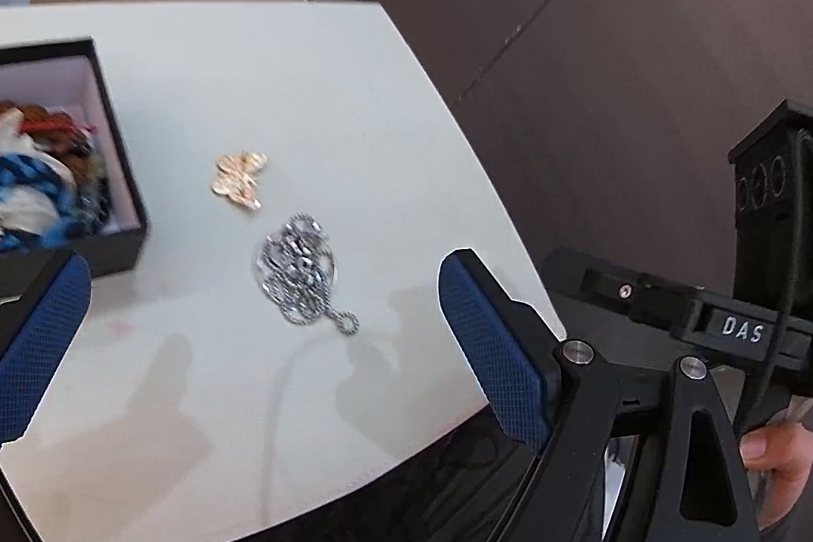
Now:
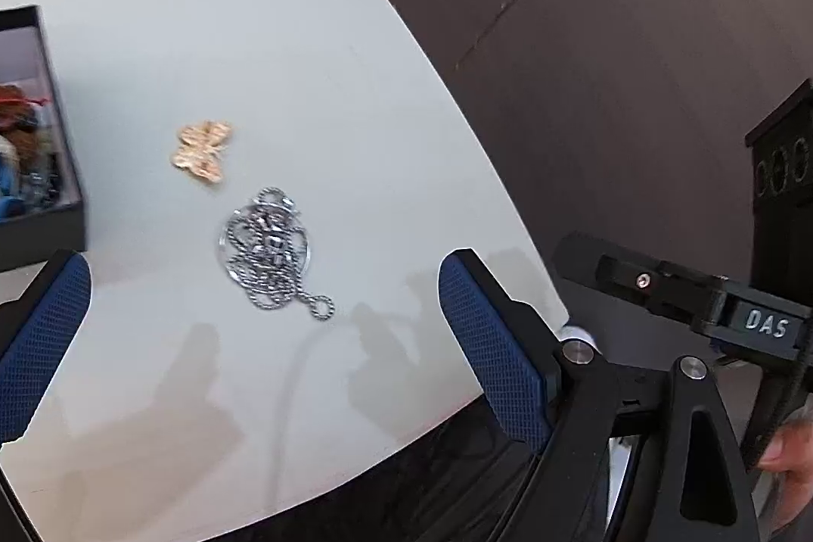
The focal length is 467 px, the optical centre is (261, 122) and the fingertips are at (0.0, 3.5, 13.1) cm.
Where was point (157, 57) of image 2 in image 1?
[195, 90]
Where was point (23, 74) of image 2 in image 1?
[68, 100]
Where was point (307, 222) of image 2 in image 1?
[333, 246]
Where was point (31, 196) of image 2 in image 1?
[83, 218]
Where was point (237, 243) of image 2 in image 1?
[272, 264]
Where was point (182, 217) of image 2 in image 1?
[222, 240]
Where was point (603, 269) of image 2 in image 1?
[588, 281]
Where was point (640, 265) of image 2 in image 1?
[623, 277]
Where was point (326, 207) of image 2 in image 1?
[349, 231]
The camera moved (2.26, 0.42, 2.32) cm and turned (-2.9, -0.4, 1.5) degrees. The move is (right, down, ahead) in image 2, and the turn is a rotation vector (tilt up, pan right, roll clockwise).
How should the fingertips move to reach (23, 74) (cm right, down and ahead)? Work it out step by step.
In image 1: (68, 100)
Lens distortion: too large to triangulate
Estimated depth ~ 23.9 cm
Right of the camera ~ -13.5 cm
Down from the camera ~ -2.7 cm
Offset = (right, down, depth) - fingertips = (-13.5, -2.7, 23.9) - (0.0, 3.5, 13.1) = (-13.5, -6.2, 10.8) cm
Would the fingertips close on that exact spot? no
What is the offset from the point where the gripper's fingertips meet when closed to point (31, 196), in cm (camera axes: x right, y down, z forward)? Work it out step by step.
In image 1: (83, 218)
Lens distortion: too large to triangulate
Estimated depth ~ 20.3 cm
Right of the camera ~ -11.1 cm
Down from the camera ~ 3.5 cm
Offset = (right, down, depth) - fingertips = (-11.1, 3.5, 20.3) - (0.0, 3.5, 13.1) = (-11.1, 0.0, 7.2) cm
Would the fingertips close on that exact spot? no
